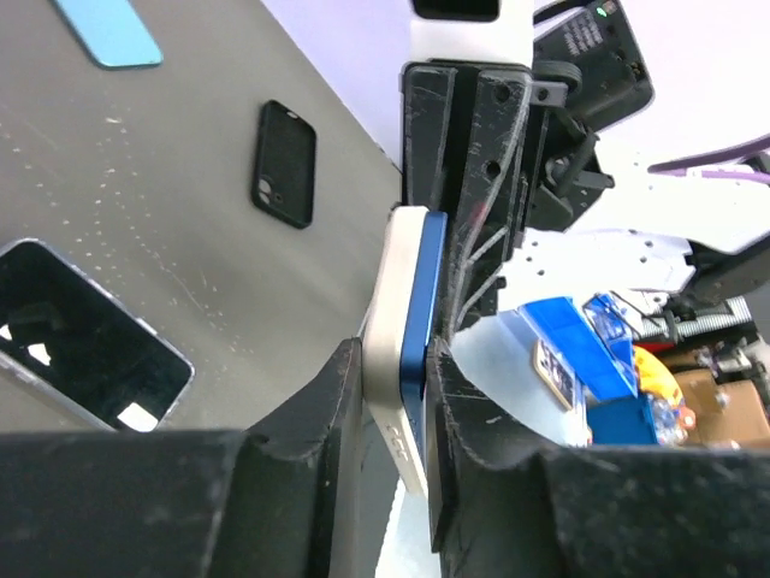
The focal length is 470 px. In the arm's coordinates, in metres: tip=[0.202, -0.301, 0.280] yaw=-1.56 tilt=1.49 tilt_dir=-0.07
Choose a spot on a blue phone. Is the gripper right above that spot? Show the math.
Blue phone: at (108, 27)
Spot straight below the gripper: (100, 472)
Offset right in the picture ~ -0.120 m
Offset up in the picture ~ 0.357 m
Picture right, in the arm's axes = (cos(yaw), sin(yaw)) = (cos(-1.56), sin(-1.56)) = (0.011, -1.000)
Picture up, in the arm's axes = (-sin(yaw), cos(yaw)) = (1.000, 0.011)
Move = offset right * picture right + offset up * picture up = -0.120 * (0.011, -1.000) + 0.357 * (1.000, 0.011) = (0.356, 0.124) m
Target = tip + move = (0.202, -0.301) + (0.356, 0.124) = (0.558, -0.177) m
Length of the move = sqrt(0.356**2 + 0.124**2) = 0.377 m
Lined up (within 0.02 m)? 0.377 >= 0.02, so no
